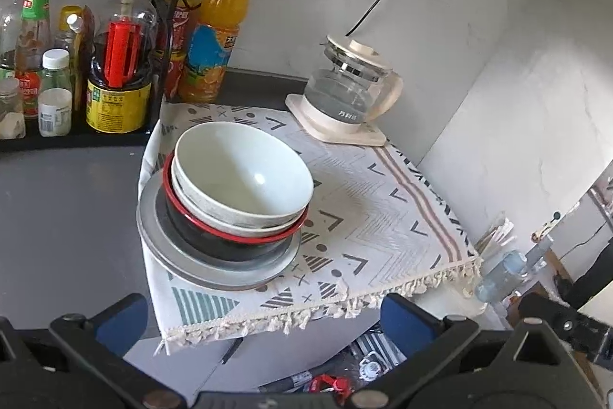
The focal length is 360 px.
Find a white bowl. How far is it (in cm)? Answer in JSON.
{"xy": [241, 175], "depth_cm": 44.5}
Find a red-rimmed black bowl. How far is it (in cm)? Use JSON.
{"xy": [225, 246], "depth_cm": 36.6}
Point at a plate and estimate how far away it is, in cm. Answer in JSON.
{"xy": [188, 264], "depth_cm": 37.2}
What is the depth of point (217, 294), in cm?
40.2
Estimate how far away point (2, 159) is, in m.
0.422
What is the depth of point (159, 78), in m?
0.465
